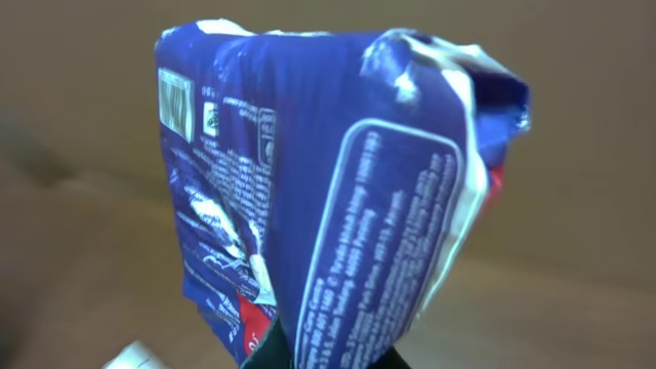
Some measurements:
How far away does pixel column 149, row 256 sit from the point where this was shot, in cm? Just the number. 63.9
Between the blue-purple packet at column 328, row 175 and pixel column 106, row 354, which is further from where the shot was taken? pixel column 106, row 354
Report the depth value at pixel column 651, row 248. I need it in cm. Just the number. 47.3
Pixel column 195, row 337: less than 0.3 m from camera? No.
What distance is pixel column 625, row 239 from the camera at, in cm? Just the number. 47.1
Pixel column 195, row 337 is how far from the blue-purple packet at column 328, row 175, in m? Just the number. 0.565
